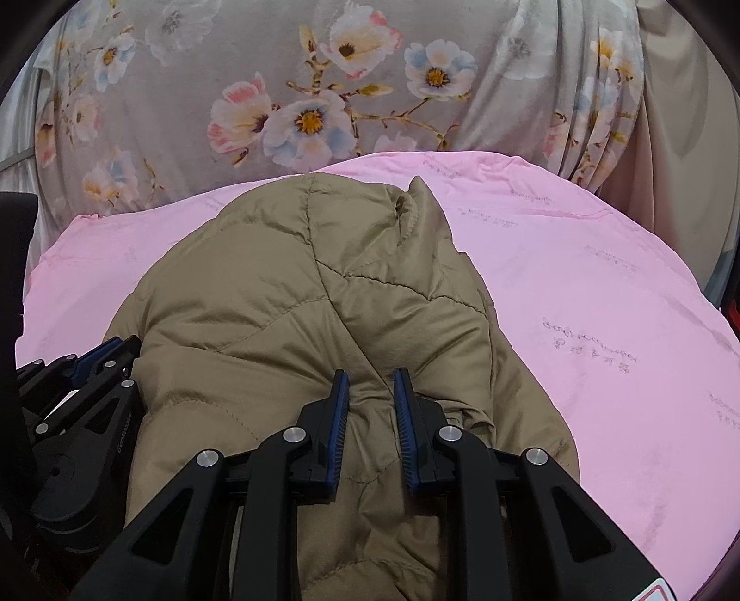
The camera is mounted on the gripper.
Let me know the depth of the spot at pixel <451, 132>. 57.8 centimetres
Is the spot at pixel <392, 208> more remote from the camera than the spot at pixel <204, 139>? No
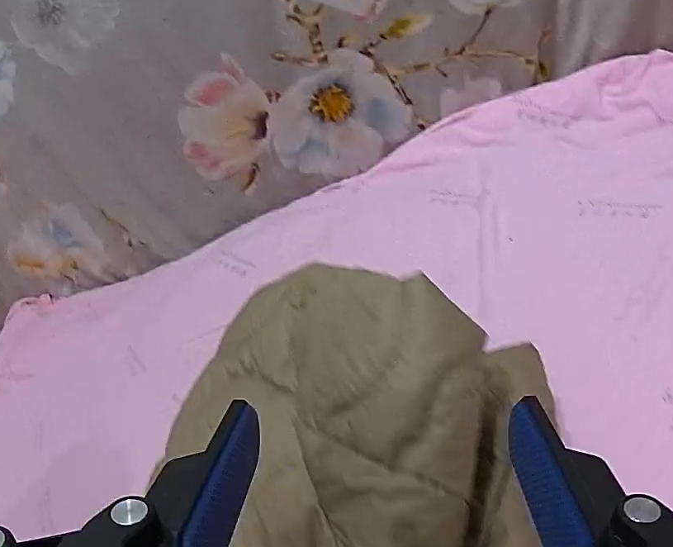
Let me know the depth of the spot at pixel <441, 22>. 65.9 centimetres
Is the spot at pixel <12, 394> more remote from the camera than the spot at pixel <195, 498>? Yes
